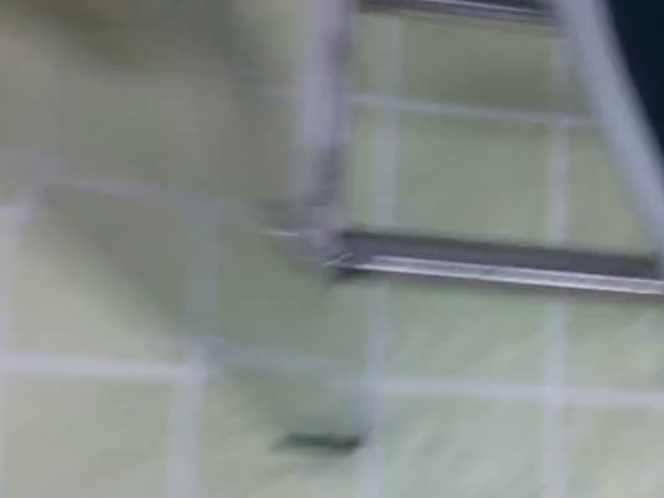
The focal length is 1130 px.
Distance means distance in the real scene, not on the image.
| point (403,91) distance from point (337,477) | 10.8 centimeters |
| real distance point (253,446) to point (185,422) | 1.8 centimeters |
| distance between point (642,419) and point (73,330) | 15.2 centimeters |
| camera range to point (185,422) | 30.0 centimeters |
| distance camera to point (354,158) | 31.5 centimeters |
| point (337,477) observed depth | 29.5 centimeters |
